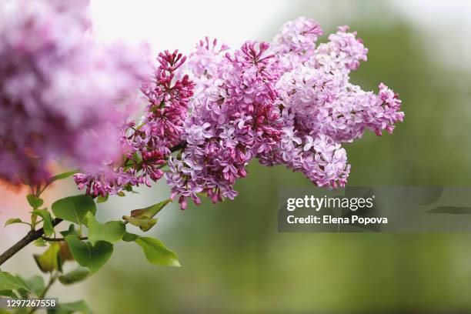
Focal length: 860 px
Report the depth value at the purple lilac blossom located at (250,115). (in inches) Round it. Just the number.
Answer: 20
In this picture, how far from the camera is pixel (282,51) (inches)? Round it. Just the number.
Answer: 23
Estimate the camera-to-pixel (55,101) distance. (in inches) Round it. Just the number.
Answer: 13
